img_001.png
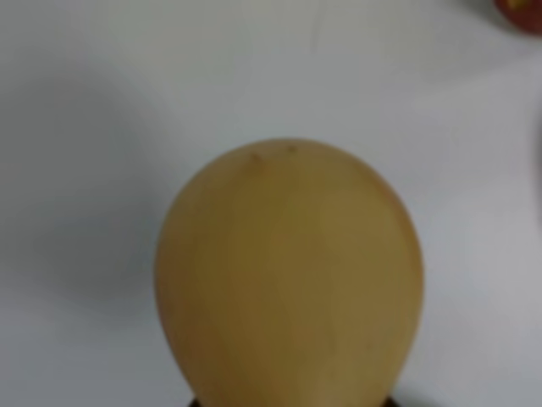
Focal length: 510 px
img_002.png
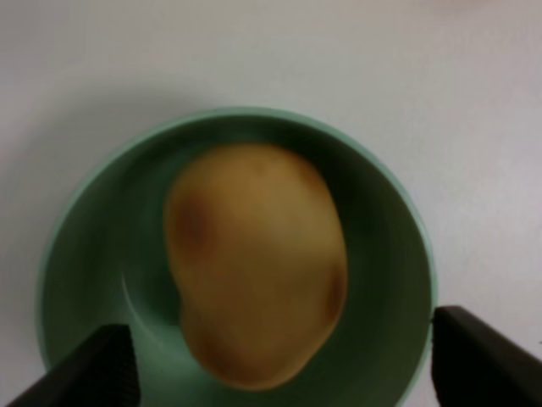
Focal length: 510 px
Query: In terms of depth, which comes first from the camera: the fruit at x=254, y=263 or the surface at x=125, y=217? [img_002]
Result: fruit at x=254, y=263
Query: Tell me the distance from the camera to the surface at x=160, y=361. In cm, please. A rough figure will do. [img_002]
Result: 20
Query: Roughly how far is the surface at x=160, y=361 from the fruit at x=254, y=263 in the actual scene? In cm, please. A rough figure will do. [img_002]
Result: 7
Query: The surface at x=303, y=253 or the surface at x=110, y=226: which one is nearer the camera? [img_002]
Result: surface at x=303, y=253
